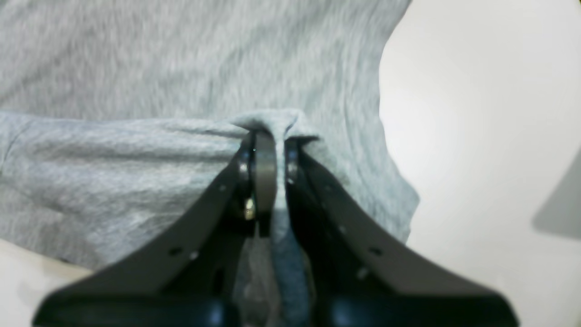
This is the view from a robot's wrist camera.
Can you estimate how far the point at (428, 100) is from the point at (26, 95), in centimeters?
About 28.7 cm apart.
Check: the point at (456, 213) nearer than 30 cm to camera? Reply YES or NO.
YES.
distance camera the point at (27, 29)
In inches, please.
6.5 in, roughly.
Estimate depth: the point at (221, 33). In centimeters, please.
Around 17.4 cm.
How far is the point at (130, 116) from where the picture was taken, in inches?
The camera is 6.6 in from the point at (130, 116).
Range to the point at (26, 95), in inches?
Around 6.4 in.
